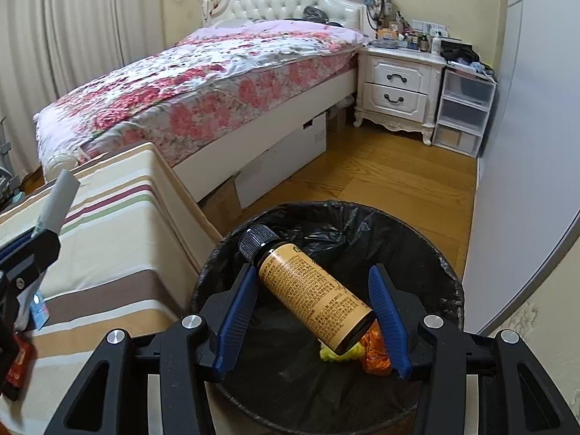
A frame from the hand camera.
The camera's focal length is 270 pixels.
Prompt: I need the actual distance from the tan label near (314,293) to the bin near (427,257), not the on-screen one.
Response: Roughly 225 mm.

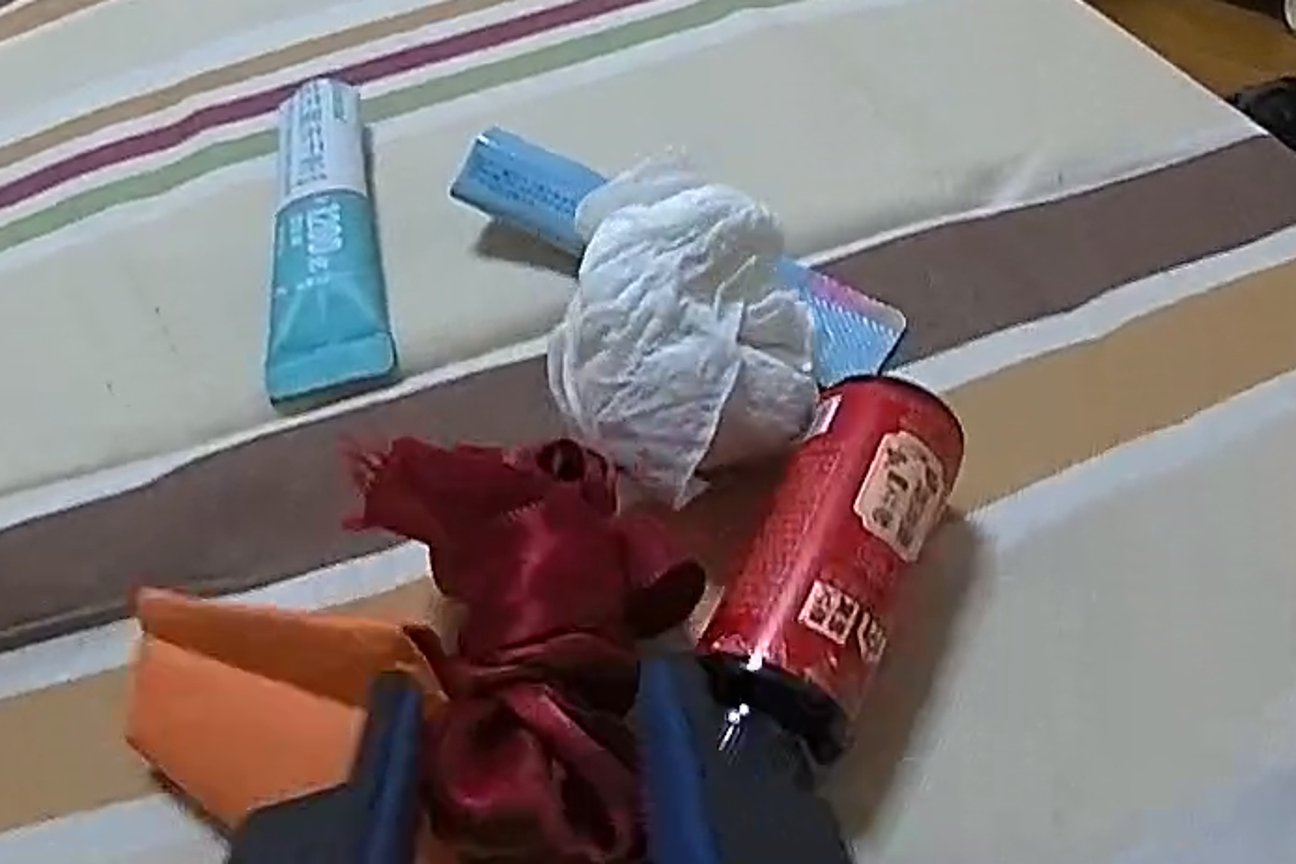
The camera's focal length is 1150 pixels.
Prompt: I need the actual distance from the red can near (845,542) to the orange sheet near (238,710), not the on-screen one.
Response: Roughly 80 mm.

